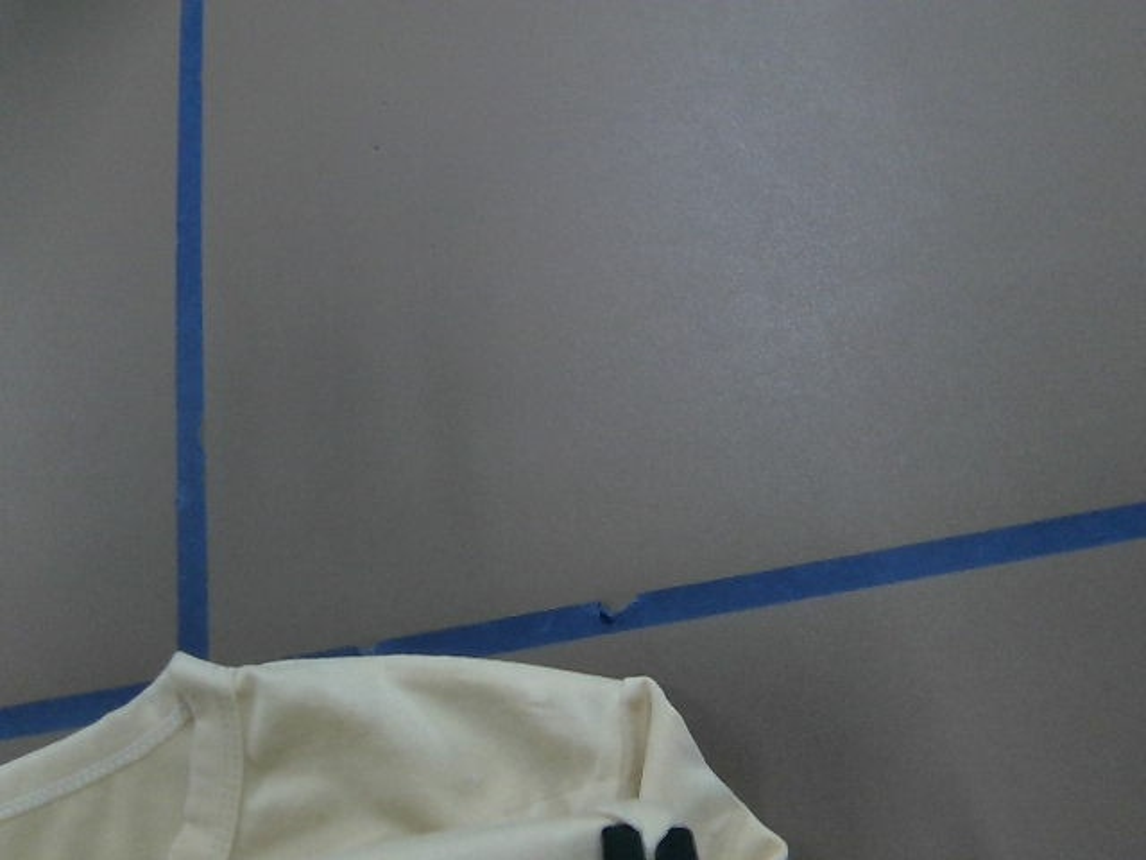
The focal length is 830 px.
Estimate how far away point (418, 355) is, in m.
0.28
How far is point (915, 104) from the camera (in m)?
0.29
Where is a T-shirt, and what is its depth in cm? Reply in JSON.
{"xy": [403, 756], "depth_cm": 23.4}
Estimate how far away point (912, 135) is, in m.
0.29
